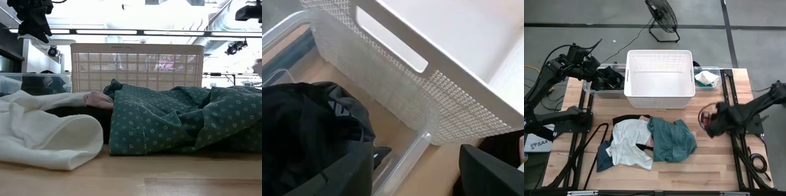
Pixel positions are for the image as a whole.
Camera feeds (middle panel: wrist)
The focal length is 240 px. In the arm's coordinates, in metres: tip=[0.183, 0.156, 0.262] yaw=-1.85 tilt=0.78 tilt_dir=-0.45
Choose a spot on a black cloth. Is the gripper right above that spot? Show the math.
Black cloth: pixel (268, 144)
Where the gripper would land: (386, 190)
Gap right in the picture: about -0.099 m
Gap up in the picture: about 0.031 m
Picture right, in the arm's axes = (cos(yaw), sin(yaw)) = (cos(-1.85), sin(-1.85)) = (-0.276, -0.961)
Picture up, in the arm's axes = (-sin(yaw), cos(yaw)) = (0.961, -0.276)
Move = gap right * picture right + gap up * picture up = -0.099 * (-0.276, -0.961) + 0.031 * (0.961, -0.276) = (0.057, 0.087) m
Goal = tip + move = (0.183, 0.156) + (0.057, 0.087) = (0.240, 0.243) m
Length of the move = sqrt(0.057^2 + 0.087^2) = 0.104 m
Lined up (within 0.02 m)? 0.104 >= 0.02, so no
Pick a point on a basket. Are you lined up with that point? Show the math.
Basket: pixel (469, 48)
Where the gripper would land: (386, 190)
Gap right in the picture: about 0.167 m
Gap up in the picture: about 0.277 m
Picture right, in the arm's axes = (cos(yaw), sin(yaw)) = (cos(-1.85), sin(-1.85)) = (-0.276, -0.961)
Picture up, in the arm's axes = (-sin(yaw), cos(yaw)) = (0.961, -0.276)
Move = gap right * picture right + gap up * picture up = 0.167 * (-0.276, -0.961) + 0.277 * (0.961, -0.276) = (0.220, -0.237) m
Goal = tip + move = (0.183, 0.156) + (0.220, -0.237) = (0.403, -0.081) m
Length of the move = sqrt(0.220^2 + (-0.237)^2) = 0.323 m
Lined up (within 0.02 m)? 0.323 >= 0.02, so no
